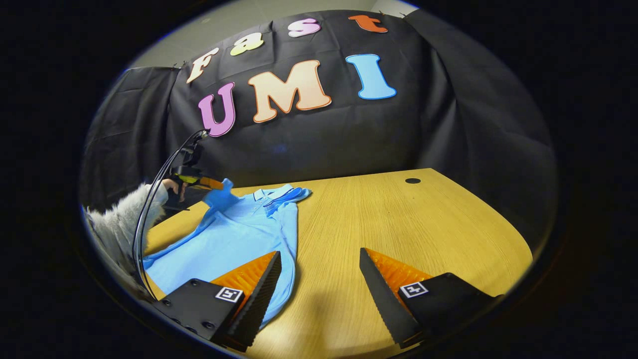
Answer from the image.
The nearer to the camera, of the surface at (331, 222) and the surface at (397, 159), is the surface at (331, 222).
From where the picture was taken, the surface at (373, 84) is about 50.4 cm away.
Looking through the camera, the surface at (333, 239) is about 27.0 cm away.
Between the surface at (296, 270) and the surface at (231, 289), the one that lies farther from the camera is the surface at (296, 270).
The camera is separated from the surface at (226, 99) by 60.2 cm.
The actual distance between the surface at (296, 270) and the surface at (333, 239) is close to 9.6 cm.
